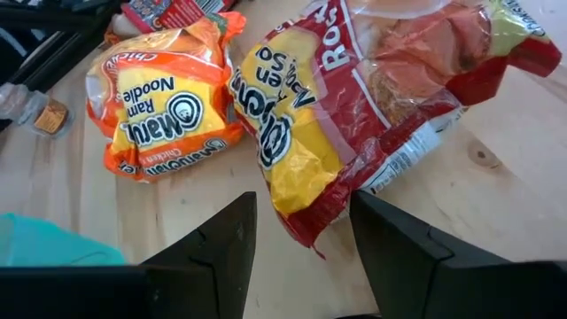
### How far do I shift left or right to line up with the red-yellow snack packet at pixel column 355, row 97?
Right 0.6 inches.

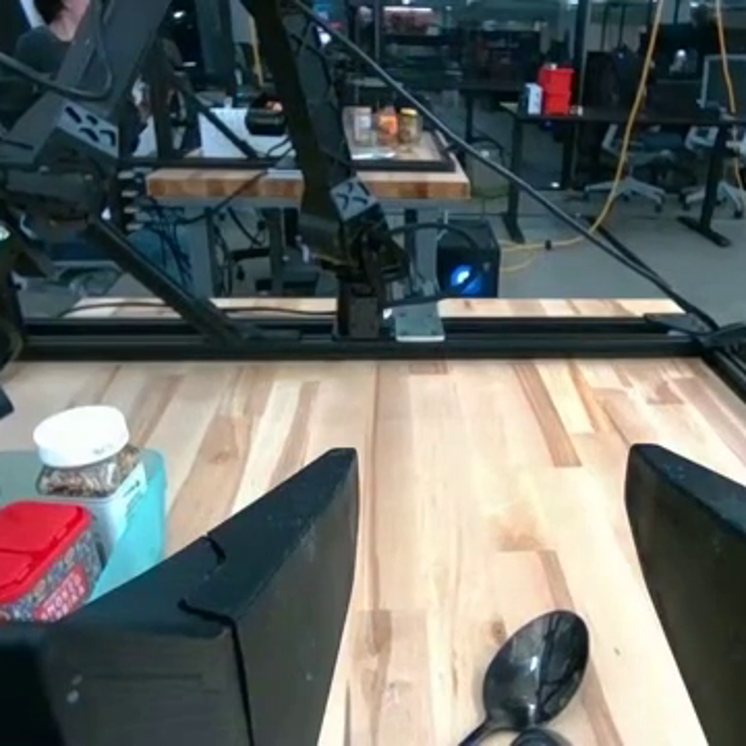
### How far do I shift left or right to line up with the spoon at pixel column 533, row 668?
Right 1.4 inches.

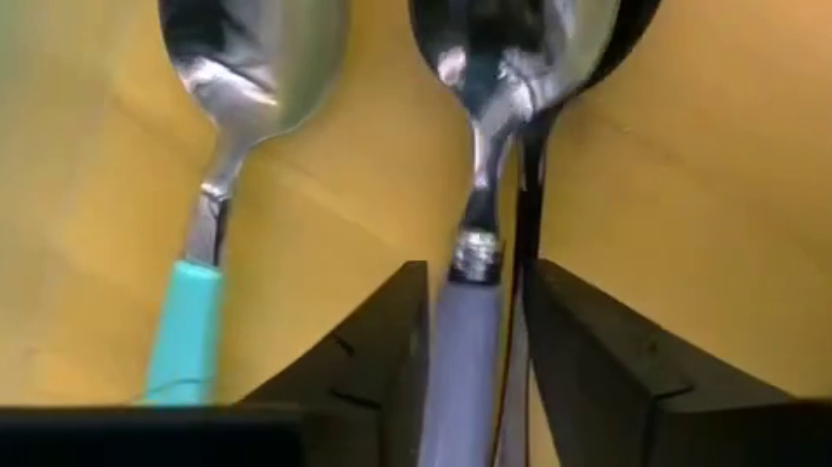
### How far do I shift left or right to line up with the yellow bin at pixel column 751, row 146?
Right 1.9 inches.

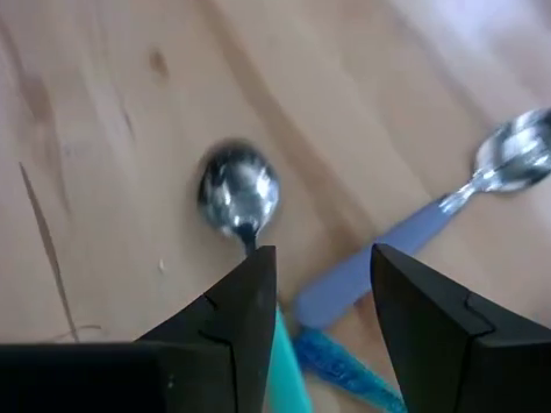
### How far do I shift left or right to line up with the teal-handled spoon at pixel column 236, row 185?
Left 1.6 inches.

